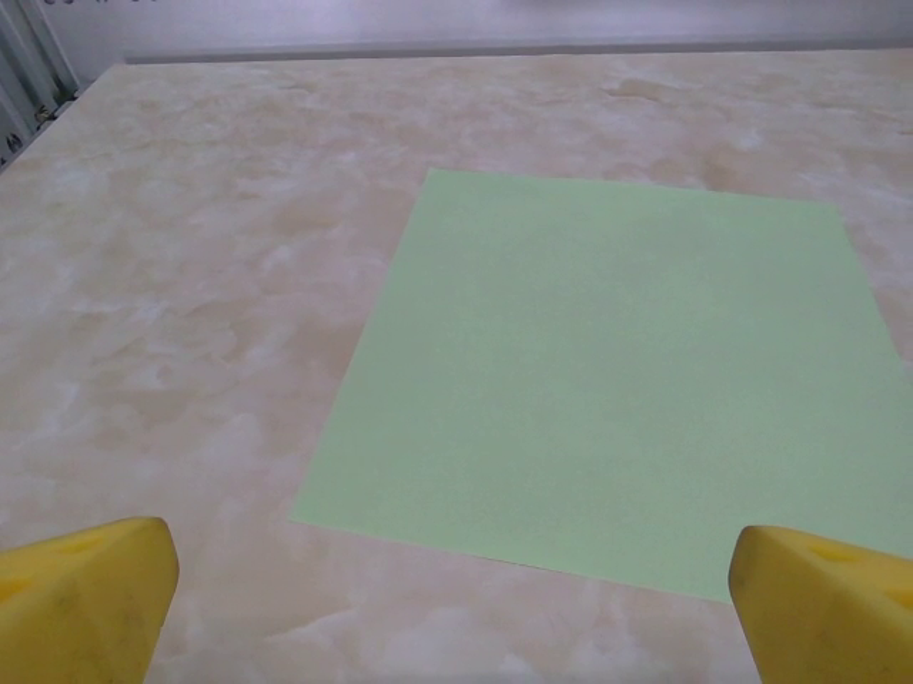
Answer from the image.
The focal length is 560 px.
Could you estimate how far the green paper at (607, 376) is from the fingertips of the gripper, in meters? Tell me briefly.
The distance separating the green paper at (607, 376) from the fingertips is 0.125 m.
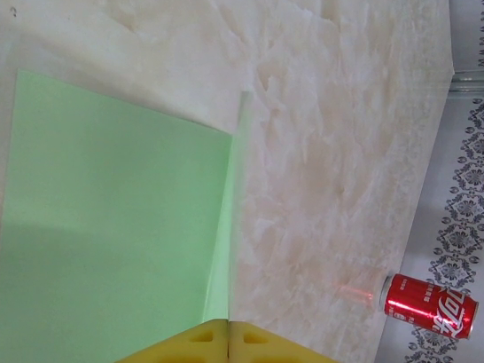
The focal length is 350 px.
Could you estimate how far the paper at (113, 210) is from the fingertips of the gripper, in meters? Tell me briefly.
The distance separating the paper at (113, 210) from the fingertips is 0.063 m.
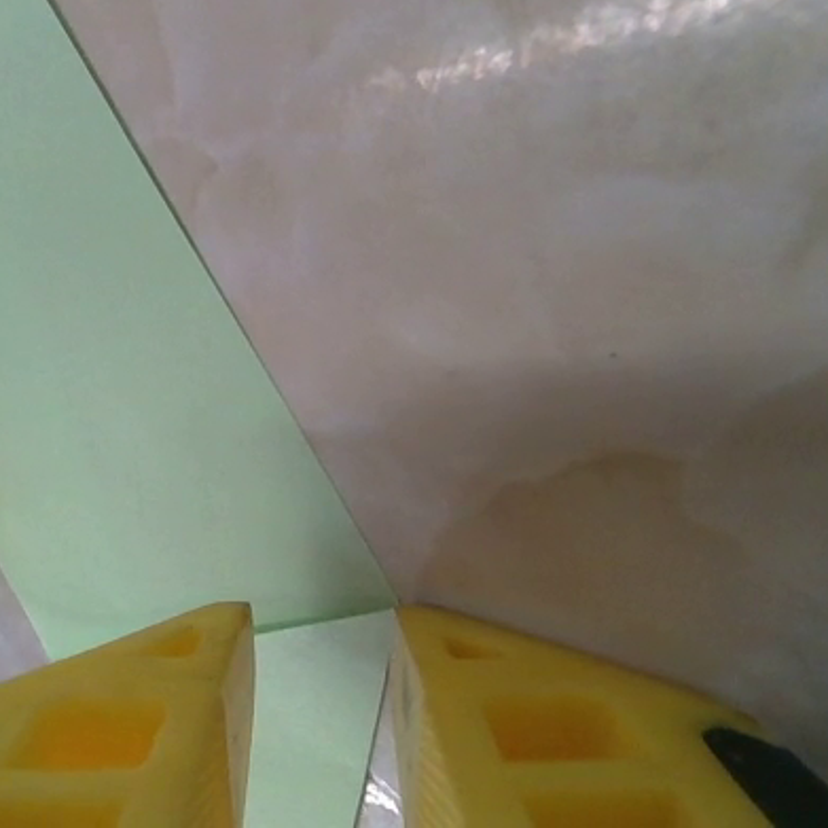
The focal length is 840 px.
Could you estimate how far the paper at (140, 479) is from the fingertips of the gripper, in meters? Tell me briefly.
The distance separating the paper at (140, 479) from the fingertips is 0.037 m.
